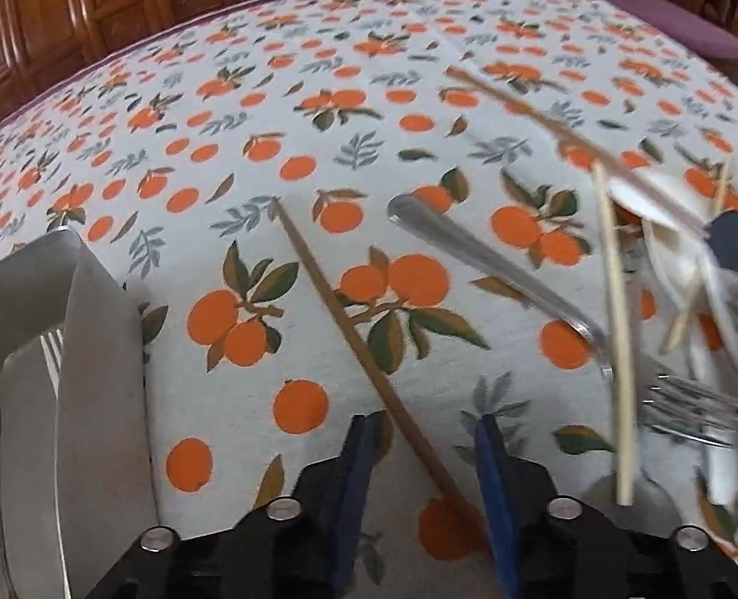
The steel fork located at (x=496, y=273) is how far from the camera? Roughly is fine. 0.17 m.
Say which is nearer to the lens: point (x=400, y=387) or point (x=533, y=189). Point (x=400, y=387).
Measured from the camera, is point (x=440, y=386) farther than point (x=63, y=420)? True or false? True.
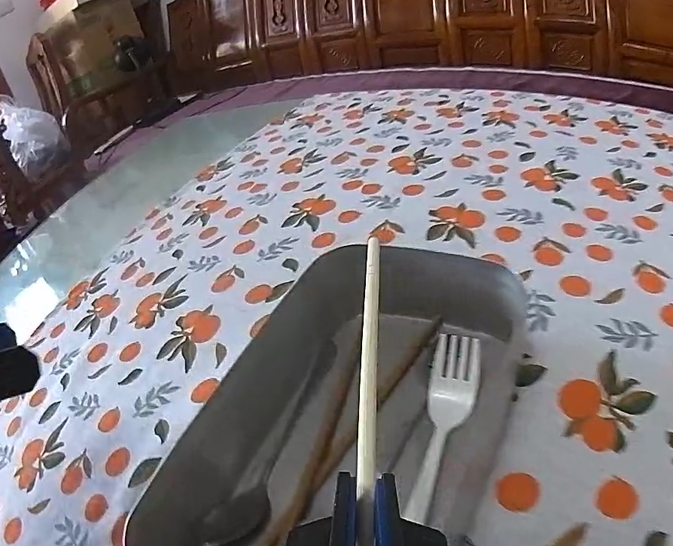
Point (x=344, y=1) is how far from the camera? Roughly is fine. 1.32 m.
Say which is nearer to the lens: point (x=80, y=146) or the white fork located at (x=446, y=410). The white fork located at (x=446, y=410).
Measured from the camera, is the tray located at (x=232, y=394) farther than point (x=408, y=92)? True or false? False.
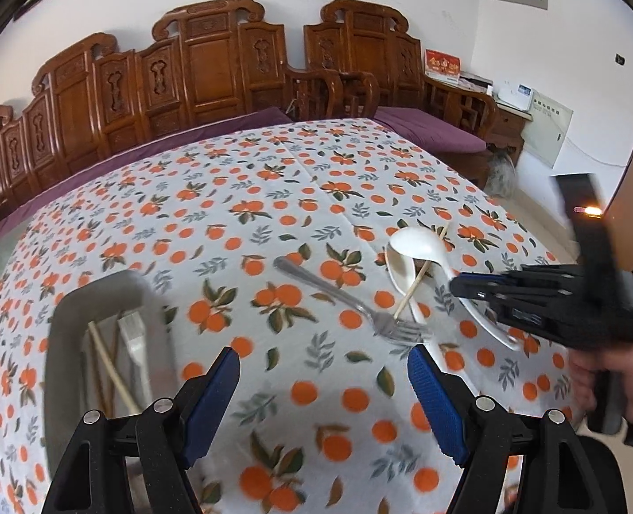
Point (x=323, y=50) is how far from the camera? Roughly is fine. 1.09 m.
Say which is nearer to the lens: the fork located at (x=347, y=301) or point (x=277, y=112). The fork located at (x=347, y=301).
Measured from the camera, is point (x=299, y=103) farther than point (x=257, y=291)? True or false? True.
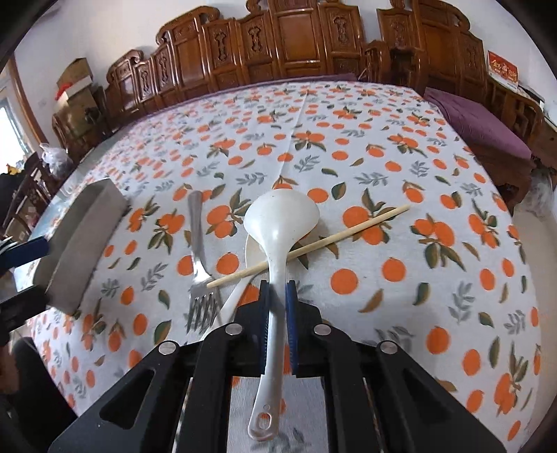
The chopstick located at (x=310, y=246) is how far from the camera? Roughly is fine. 0.17 m.
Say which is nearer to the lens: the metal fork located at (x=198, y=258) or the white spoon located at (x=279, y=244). The white spoon.
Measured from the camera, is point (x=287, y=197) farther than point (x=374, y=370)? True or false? True.
